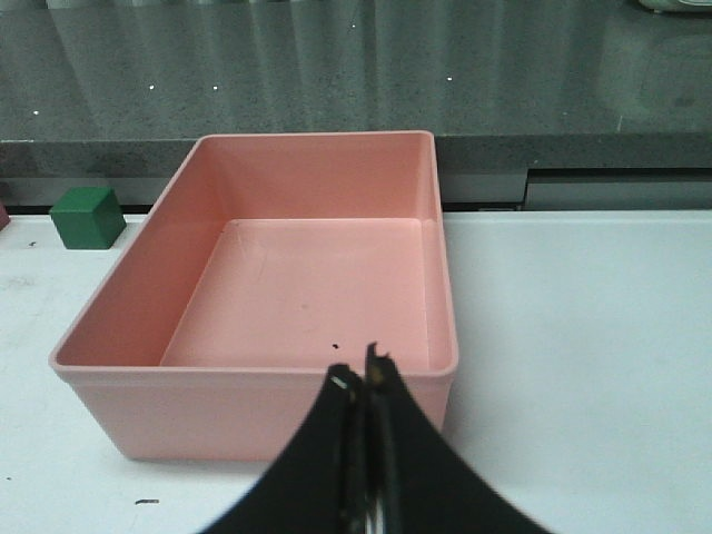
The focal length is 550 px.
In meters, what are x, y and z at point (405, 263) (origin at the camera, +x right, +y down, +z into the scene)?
(0.052, 0.009, 0.537)

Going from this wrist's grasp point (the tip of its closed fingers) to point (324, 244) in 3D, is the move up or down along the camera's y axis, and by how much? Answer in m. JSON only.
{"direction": "up", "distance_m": 0.042}

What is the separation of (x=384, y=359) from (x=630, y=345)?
39.8 cm

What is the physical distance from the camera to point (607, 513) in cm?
33.8

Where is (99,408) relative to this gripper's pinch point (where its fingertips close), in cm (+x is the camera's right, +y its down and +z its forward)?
(-15.9, 6.4, 22.4)

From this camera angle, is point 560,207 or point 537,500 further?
point 560,207

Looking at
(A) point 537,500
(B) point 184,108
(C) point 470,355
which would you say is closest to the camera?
(A) point 537,500

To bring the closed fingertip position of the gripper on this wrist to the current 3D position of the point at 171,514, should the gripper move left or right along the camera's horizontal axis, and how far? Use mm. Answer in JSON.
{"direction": "left", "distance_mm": 117}

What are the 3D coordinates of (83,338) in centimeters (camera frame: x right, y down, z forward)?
(-17.0, 5.4, 35.1)

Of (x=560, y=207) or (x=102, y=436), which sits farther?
(x=560, y=207)

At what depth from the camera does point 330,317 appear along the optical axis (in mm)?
480

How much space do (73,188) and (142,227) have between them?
21.9 cm

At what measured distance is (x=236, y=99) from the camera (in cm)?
65.9

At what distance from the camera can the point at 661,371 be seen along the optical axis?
0.423m

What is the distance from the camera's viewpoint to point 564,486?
1.159 feet

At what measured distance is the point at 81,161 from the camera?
0.607m

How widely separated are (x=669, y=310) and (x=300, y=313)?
0.317m

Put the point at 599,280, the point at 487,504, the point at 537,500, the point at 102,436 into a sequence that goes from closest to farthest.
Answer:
the point at 487,504
the point at 537,500
the point at 102,436
the point at 599,280

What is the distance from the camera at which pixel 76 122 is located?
62.2 centimetres

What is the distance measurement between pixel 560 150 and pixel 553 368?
237 millimetres

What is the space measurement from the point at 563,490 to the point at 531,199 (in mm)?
338

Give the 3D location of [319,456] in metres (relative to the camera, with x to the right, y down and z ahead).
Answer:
(-0.005, 0.029, 0.079)

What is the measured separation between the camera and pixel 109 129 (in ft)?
1.985

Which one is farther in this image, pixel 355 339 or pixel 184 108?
pixel 184 108

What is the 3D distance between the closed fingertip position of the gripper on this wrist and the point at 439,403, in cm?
21.7

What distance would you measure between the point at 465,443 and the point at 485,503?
33.6 cm

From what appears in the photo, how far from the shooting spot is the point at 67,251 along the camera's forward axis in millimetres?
585
